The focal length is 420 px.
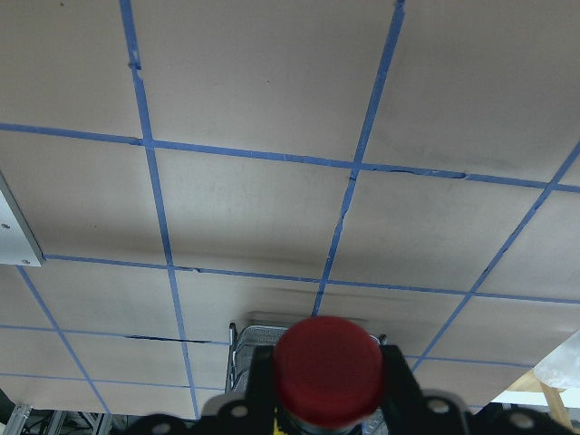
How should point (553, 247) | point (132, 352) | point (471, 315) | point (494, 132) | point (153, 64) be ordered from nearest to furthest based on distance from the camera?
1. point (153, 64)
2. point (494, 132)
3. point (553, 247)
4. point (471, 315)
5. point (132, 352)

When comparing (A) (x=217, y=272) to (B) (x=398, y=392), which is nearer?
(B) (x=398, y=392)

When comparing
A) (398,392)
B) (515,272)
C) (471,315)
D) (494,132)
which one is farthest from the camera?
(471,315)

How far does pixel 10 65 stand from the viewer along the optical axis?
0.409 metres

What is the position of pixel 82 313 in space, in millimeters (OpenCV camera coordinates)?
(-380, 173, 753)

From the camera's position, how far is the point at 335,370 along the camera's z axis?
130 millimetres

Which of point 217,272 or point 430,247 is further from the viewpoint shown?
point 217,272

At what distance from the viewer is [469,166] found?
0.483m

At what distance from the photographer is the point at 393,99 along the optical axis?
1.390ft

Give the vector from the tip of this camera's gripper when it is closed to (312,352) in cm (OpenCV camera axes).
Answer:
(-0.6, -1.5, -2.6)

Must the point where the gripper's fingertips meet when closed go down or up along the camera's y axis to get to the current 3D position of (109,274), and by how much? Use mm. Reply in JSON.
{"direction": "down", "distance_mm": 32}

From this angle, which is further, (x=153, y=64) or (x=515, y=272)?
(x=515, y=272)

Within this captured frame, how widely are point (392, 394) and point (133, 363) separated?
2.966 ft

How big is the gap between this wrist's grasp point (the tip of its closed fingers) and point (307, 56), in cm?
31.3

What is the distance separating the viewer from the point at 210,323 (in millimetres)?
765

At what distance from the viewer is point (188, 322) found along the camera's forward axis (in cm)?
76.7

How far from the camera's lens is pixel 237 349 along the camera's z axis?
29.88 inches

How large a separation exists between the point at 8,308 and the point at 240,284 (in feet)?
1.439

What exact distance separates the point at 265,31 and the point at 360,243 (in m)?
0.317

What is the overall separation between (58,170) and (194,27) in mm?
261

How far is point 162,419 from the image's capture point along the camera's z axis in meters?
0.106

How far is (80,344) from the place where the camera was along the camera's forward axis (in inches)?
33.29

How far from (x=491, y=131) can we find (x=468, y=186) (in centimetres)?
7.8

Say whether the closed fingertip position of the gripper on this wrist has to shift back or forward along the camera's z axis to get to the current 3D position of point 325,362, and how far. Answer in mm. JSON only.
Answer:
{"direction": "back", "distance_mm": 29}

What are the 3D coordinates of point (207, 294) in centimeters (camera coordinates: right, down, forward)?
(-14.4, 12.8, 69.6)

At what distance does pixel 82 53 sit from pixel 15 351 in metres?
0.757

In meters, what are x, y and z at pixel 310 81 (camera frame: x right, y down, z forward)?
(0.016, -0.133, 0.412)
